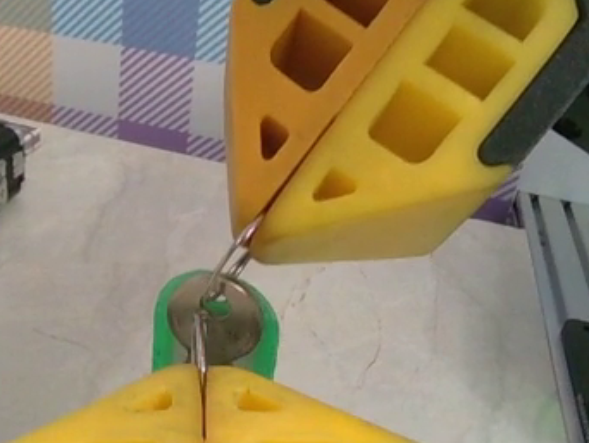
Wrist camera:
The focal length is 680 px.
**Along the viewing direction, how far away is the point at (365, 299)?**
The point at (365, 299) sits about 524 mm away.

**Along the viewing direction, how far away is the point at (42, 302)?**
The point at (42, 302) sits about 456 mm away.

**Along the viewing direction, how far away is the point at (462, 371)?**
The point at (462, 371) sits about 474 mm away.

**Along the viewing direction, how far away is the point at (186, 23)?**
The point at (186, 23) sits about 705 mm away.

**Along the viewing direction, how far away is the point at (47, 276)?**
The point at (47, 276) sits about 481 mm away.

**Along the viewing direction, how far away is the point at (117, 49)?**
The point at (117, 49) sits about 734 mm away.

